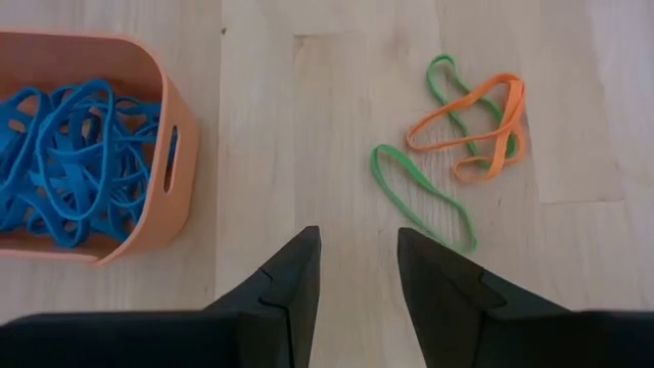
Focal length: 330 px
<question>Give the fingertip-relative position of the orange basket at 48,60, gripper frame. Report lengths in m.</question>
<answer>left by 0.153 / up by 0.056 / forward by 0.083</answer>
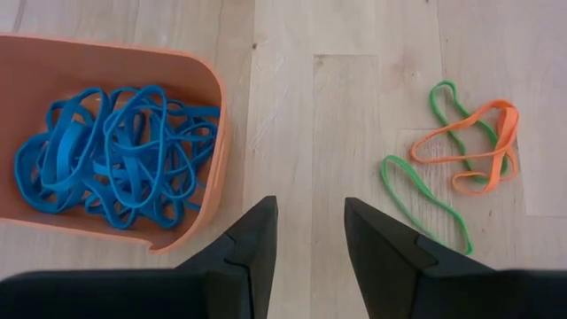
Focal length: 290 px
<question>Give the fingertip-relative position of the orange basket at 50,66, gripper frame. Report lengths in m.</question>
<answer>left by 0.158 / up by 0.048 / forward by 0.092</answer>
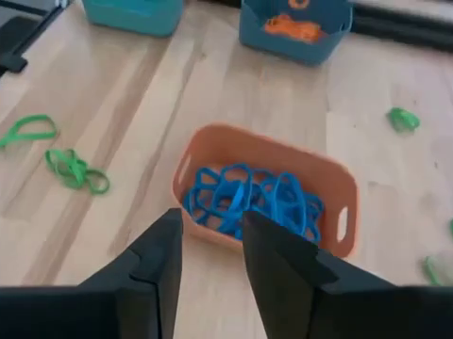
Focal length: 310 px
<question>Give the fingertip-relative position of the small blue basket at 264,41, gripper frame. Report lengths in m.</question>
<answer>right by 0.108 / up by 0.076 / forward by 0.390</answer>
